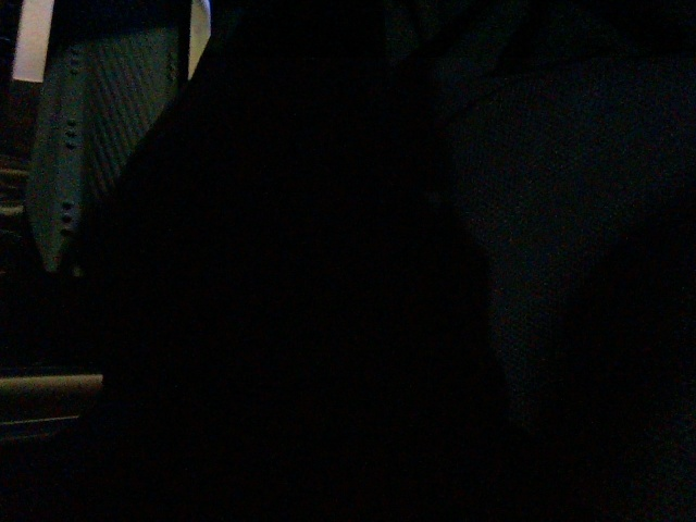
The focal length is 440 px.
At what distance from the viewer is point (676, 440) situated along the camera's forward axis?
0.069m

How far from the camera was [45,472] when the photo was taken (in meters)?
0.060

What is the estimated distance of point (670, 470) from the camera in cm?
7.0

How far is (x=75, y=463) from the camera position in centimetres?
6.1

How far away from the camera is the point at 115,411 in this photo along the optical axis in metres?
0.071

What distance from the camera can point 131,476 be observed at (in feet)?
0.226
